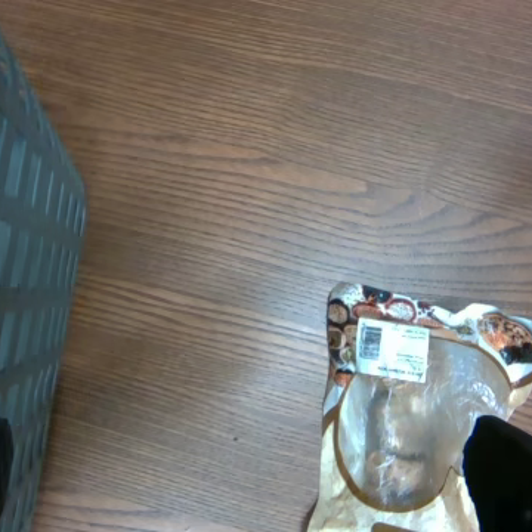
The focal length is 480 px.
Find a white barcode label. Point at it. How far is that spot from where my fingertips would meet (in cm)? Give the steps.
Where the fingertips would meet: at (229, 437), depth: about 9.5 cm
White barcode label: at (390, 342), depth: about 33.9 cm
Forward = object depth - fingertip depth = 33.9 - 9.5 = 24.4 cm
Right of the fingertips: about 11.2 cm
Down from the fingertips: about 1.9 cm
Total distance = sqrt(forward^2 + right^2 + down^2) = sqrt(24.4^2 + 11.2^2 + 1.9^2) = 26.9 cm
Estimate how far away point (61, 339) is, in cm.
33.6
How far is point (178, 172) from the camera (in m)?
0.38
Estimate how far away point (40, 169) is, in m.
0.22
